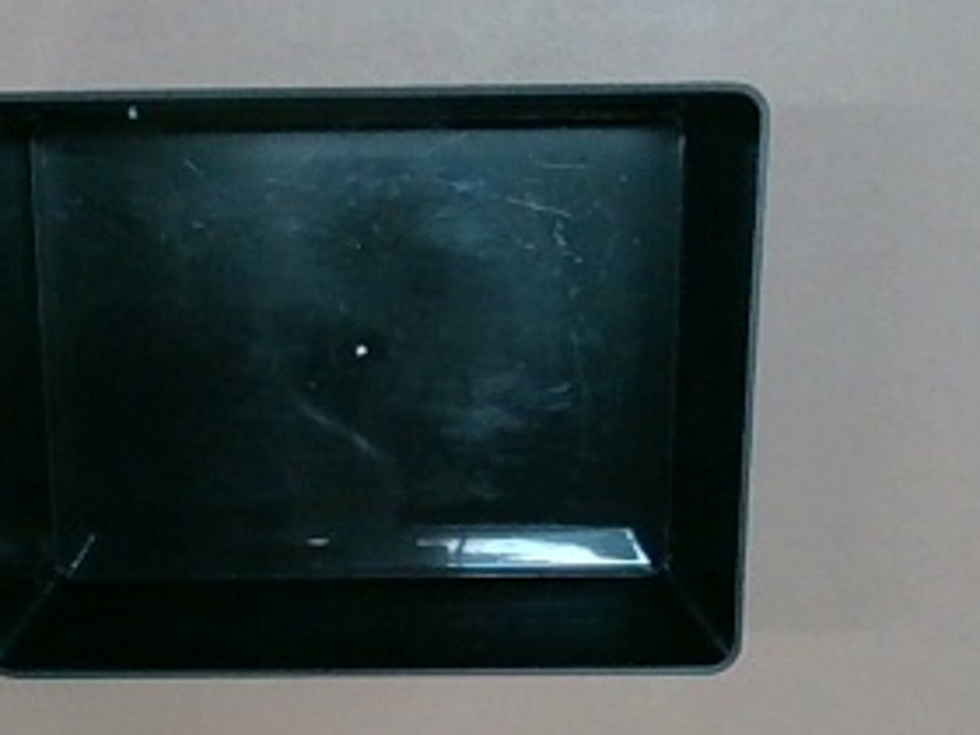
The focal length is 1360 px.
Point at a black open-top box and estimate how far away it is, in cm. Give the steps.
Location: (362, 379)
Edge pixels: (351, 93), (355, 671)
Size in the image = sqrt((355 - 351)**2 + (671 - 93)**2) = 578 px
Physical size ~ 25.5 cm
Depth = focal length * physical size / size in the image = 1360 * 25.5 / 578 = 60.0 cm
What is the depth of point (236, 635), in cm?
60.8
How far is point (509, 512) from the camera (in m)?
0.659
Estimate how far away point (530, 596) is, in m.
0.640
